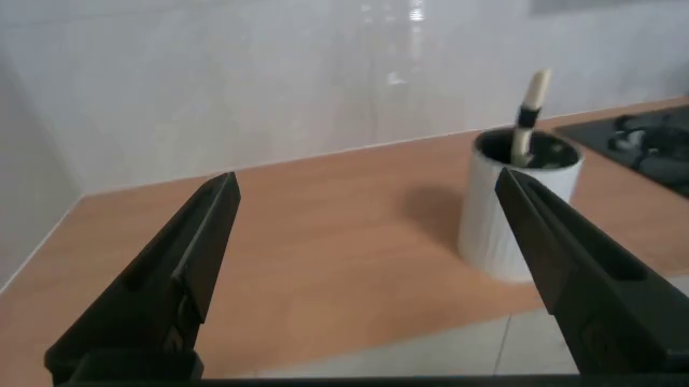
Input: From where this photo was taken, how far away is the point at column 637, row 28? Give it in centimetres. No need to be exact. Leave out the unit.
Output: 96
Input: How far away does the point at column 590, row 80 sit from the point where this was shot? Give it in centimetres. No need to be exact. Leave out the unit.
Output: 102
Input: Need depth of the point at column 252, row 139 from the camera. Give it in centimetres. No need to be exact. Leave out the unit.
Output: 92
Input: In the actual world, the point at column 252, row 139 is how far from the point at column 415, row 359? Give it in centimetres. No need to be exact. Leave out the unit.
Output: 65
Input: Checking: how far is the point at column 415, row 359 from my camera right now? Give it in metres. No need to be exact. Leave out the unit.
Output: 0.55
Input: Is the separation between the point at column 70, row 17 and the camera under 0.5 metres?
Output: no
